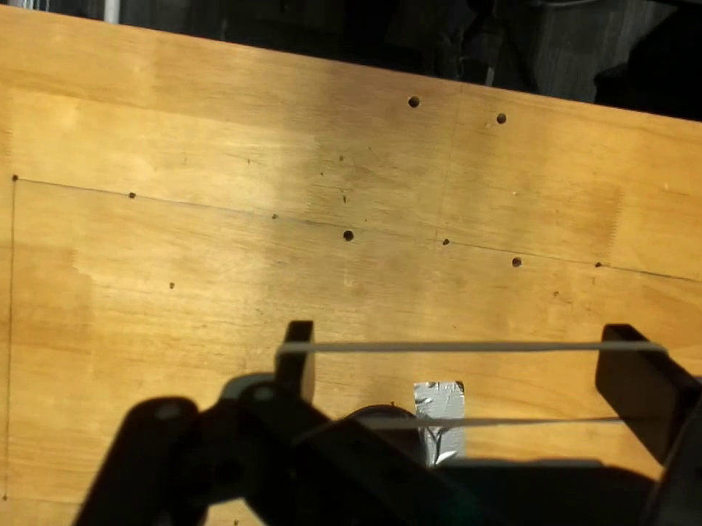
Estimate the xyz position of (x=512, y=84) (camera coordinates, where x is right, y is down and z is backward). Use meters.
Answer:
(0.391, -0.431, -1.293)

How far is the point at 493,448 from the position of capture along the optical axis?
0.526 metres

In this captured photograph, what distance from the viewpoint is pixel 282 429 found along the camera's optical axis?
0.103 metres

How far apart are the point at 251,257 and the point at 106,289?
13.5cm

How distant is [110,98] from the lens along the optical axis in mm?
468

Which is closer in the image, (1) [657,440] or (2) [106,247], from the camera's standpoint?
(1) [657,440]

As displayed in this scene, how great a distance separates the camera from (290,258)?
1.616ft

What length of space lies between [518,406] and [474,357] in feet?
0.221

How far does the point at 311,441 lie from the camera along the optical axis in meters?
0.092

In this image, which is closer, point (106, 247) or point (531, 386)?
point (106, 247)

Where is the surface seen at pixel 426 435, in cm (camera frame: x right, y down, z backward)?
(7.3, 16.7, -51.9)

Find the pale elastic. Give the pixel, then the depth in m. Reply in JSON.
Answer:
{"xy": [454, 346], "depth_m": 0.505}

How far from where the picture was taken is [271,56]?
0.467 meters

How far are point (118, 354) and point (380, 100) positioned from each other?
334mm

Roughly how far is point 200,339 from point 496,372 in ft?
0.924

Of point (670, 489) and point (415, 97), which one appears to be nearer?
point (670, 489)

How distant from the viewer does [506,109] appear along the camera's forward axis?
0.480m

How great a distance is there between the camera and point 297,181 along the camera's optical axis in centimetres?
48.3
